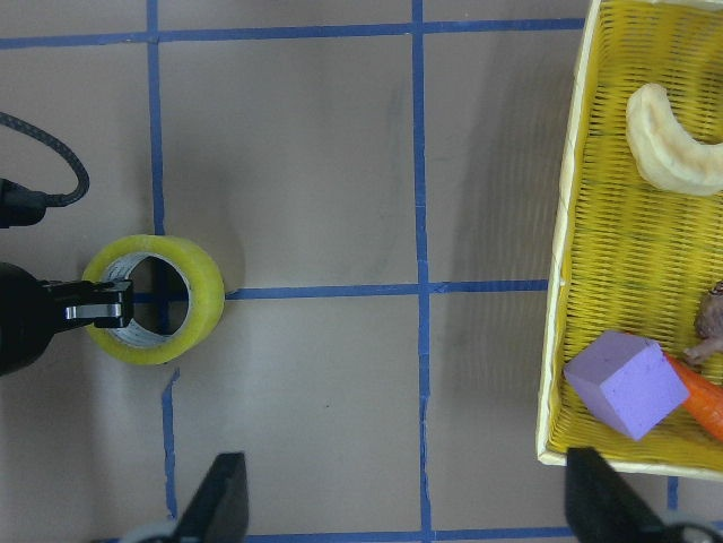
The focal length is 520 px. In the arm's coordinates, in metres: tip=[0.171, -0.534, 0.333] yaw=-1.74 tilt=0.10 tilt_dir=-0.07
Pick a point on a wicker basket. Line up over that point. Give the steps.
Wicker basket: at (638, 248)
Going straight down, the gripper lands at: (382, 335)
Error right in the image ≈ 0.238 m
Error up in the image ≈ 0.077 m
Image right, in the arm's axes = (cos(yaw), sin(yaw)) = (cos(-1.74), sin(-1.74)) = (-0.168, -0.986)
Image up, in the arm's axes = (-sin(yaw), cos(yaw)) = (0.986, -0.168)
Move = error right * image right + error up * image up = 0.238 * (-0.168, -0.986) + 0.077 * (0.986, -0.168) = (0.036, -0.248) m
New position = tip + move = (0.171, -0.534) + (0.036, -0.248) = (0.207, -0.782) m
Length of the move = sqrt(0.036^2 + (-0.248)^2) = 0.251 m
Lined up to begin with (within 0.02 m)? 0.251 >= 0.02, so no
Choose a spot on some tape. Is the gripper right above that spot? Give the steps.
Tape: at (133, 344)
Going straight down, the gripper lands at: (382, 335)
Error right in the image ≈ -0.214 m
Error up in the image ≈ 0.000 m
Image right, in the arm's axes = (cos(yaw), sin(yaw)) = (cos(-1.74), sin(-1.74)) = (-0.168, -0.986)
Image up, in the arm's axes = (-sin(yaw), cos(yaw)) = (0.986, -0.168)
Move = error right * image right + error up * image up = -0.214 * (-0.168, -0.986) + 0.000 * (0.986, -0.168) = (0.036, 0.211) m
New position = tip + move = (0.171, -0.534) + (0.036, 0.211) = (0.207, -0.323) m
Length of the move = sqrt(0.036^2 + 0.211^2) = 0.214 m
Lined up (within 0.02 m)? 0.214 >= 0.02, so no
